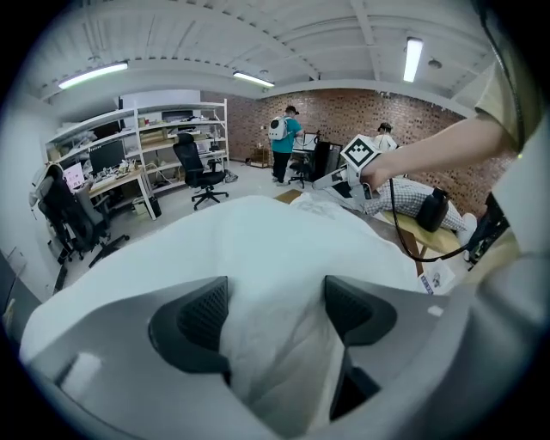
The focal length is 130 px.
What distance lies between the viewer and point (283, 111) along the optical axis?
112.10 inches

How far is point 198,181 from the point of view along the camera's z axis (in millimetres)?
1254
